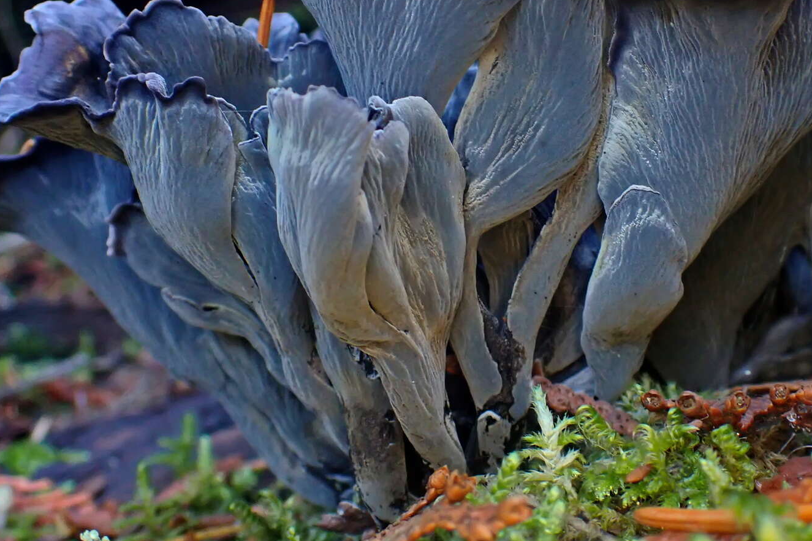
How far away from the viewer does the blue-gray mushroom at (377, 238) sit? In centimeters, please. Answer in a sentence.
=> In camera coordinates, the blue-gray mushroom at (377, 238) has a depth of 15.2 cm.
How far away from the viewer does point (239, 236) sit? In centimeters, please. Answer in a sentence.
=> In camera coordinates, point (239, 236) has a depth of 16.5 cm.
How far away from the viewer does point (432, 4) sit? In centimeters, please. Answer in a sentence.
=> In camera coordinates, point (432, 4) has a depth of 16.7 cm.
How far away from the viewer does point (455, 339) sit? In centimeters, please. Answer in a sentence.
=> In camera coordinates, point (455, 339) has a depth of 17.6 cm.
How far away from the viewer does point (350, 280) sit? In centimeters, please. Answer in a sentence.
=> In camera coordinates, point (350, 280) has a depth of 15.0 cm.
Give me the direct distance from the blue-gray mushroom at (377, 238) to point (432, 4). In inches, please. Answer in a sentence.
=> The straight-line distance between the blue-gray mushroom at (377, 238) and point (432, 4) is 1.5 in.
